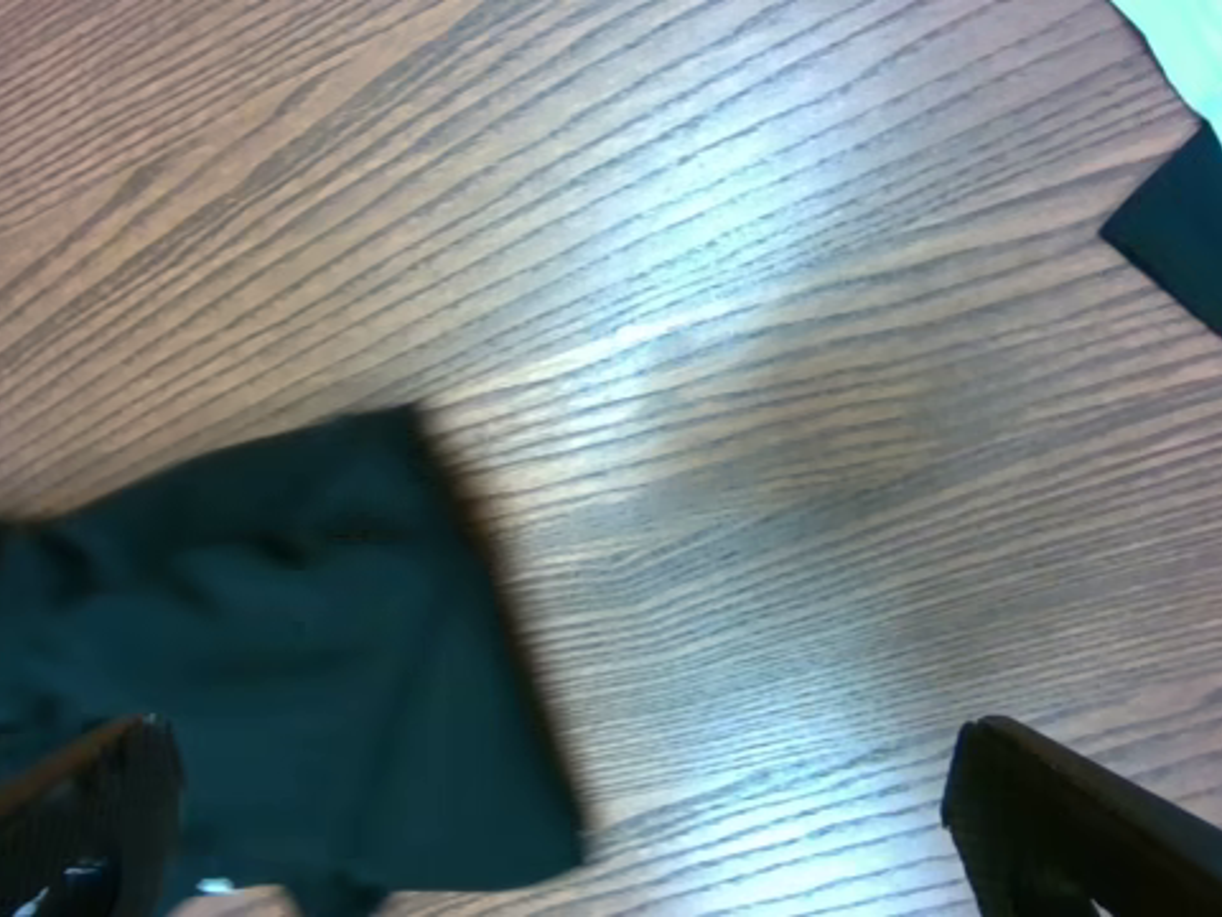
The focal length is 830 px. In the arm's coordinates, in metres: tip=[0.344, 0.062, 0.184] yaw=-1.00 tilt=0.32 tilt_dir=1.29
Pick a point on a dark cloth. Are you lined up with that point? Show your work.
Dark cloth: pixel (1195, 233)
Spot straight below the gripper: (686, 452)
Error right in the image ≈ 0.141 m
Error up in the image ≈ 0.071 m
Image right, in the arm's axes = (cos(yaw), sin(yaw)) = (cos(-1.00), sin(-1.00)) = (0.540, -0.841)
Image up, in the arm's axes = (-sin(yaw), cos(yaw)) = (0.841, 0.540)
Move = error right × image right + error up × image up = 0.141 × (0.540, -0.841) + 0.071 × (0.841, 0.540) = (0.136, -0.080) m
New position = tip + move = (0.344, 0.062) + (0.136, -0.080) = (0.480, -0.018) m
Length of the move = √(0.136² + (-0.080)²) = 0.158 m
Lined up (within 0.02 m)? 0.158 ≥ 0.02, so no
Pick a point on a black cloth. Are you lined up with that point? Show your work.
Black cloth: pixel (255, 599)
Spot straight below the gripper: (686, 452)
Error right in the image ≈ -0.154 m
Error up in the image ≈ -0.059 m
Image right, in the arm's axes = (cos(yaw), sin(yaw)) = (cos(-1.00), sin(-1.00)) = (0.540, -0.841)
Image up, in the arm's axes = (-sin(yaw), cos(yaw)) = (0.841, 0.540)
Move = error right × image right + error up × image up = -0.154 × (0.540, -0.841) + (-0.059) × (0.841, 0.540) = (-0.133, 0.098) m
New position = tip + move = (0.344, 0.062) + (-0.133, 0.098) = (0.211, 0.160) m
Length of the move = √((-0.133)² + 0.098²) = 0.165 m
Lined up (within 0.02 m)? 0.165 ≥ 0.02, so no
